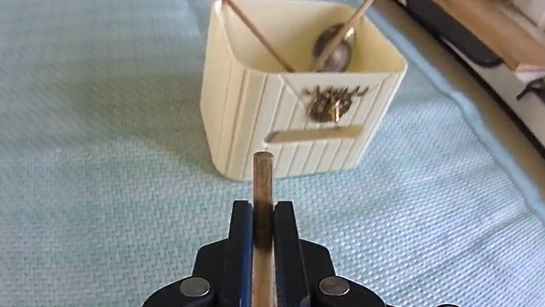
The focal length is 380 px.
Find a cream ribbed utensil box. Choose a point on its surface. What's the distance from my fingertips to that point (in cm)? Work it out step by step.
Where the fingertips would meet: at (258, 214), depth: about 13.1 cm
Cream ribbed utensil box: at (314, 121), depth: about 30.8 cm
Forward = object depth - fingertip depth = 30.8 - 13.1 = 17.7 cm
Right of the fingertips: about 4.6 cm
Down from the fingertips: about -3.1 cm
Distance = sqrt(forward^2 + right^2 + down^2) = sqrt(17.7^2 + 4.6^2 + (-3.1)^2) = 18.5 cm
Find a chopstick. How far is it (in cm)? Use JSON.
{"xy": [230, 0], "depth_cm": 33.9}
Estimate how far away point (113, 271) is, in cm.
25.4
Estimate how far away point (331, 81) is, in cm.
28.0
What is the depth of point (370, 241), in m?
0.312
